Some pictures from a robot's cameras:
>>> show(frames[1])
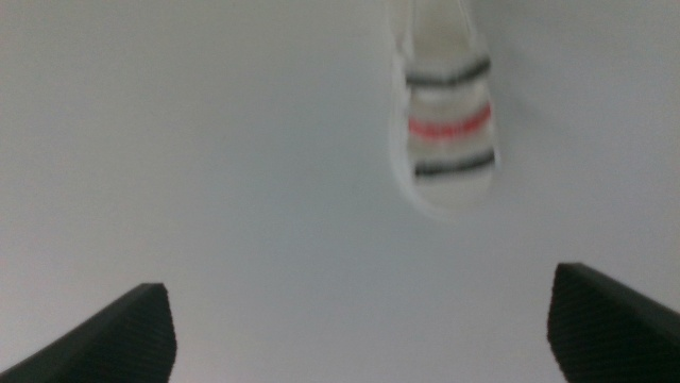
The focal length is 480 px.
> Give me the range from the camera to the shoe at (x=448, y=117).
25.5 cm
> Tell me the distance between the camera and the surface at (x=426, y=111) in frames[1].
25.5 cm
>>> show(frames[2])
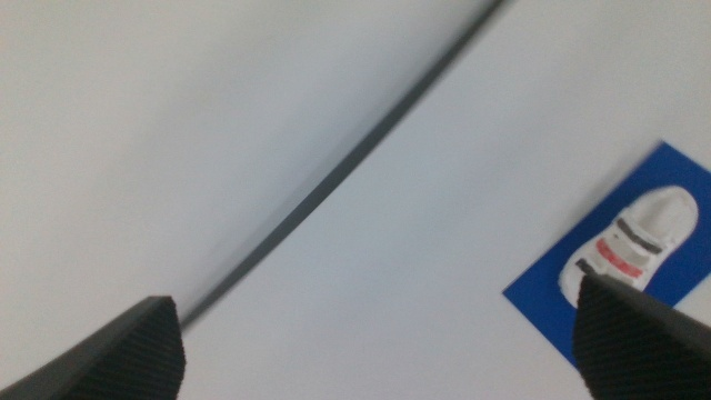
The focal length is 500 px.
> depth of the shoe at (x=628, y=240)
42.2 cm
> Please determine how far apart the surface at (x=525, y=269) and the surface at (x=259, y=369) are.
30.1 cm
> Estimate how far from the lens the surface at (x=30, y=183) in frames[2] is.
42.8 cm
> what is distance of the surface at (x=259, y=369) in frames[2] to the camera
54.9 cm
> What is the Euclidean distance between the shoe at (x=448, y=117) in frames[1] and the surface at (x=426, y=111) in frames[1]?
1.2 cm
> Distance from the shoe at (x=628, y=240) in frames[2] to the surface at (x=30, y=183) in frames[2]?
50.6 cm
